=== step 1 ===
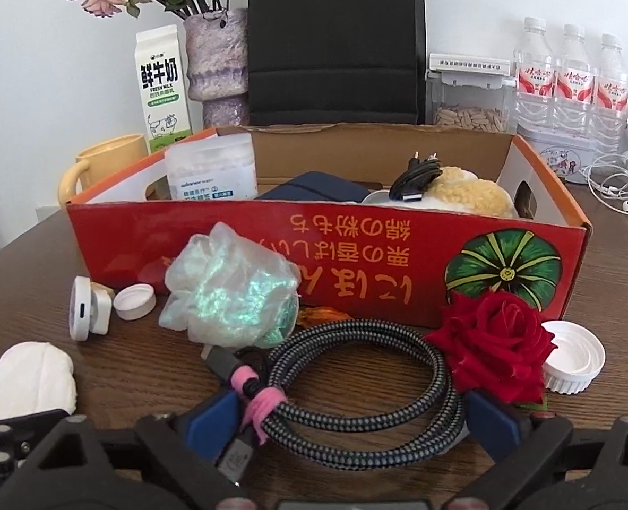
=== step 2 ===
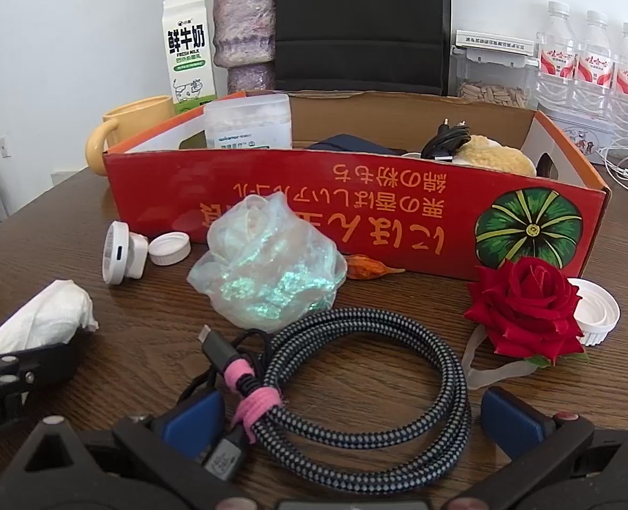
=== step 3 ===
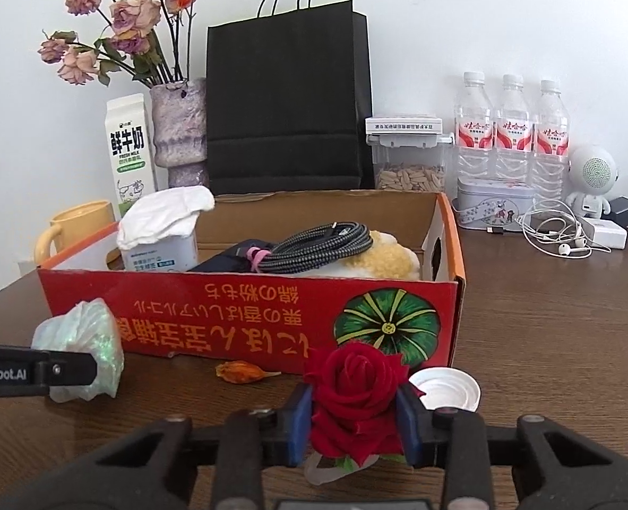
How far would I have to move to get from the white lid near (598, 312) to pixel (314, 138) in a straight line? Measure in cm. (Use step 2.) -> 35.4
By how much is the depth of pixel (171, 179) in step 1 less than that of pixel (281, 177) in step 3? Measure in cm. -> 33.2
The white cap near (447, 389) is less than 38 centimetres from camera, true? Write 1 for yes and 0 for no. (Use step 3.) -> 1
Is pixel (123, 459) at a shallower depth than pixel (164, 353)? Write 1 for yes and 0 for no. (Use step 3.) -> 1
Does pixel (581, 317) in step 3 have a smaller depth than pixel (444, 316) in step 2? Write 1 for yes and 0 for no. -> 0
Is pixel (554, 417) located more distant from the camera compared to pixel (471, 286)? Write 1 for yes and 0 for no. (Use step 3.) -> 0
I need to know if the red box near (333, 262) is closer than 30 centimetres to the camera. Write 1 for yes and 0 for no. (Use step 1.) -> 1
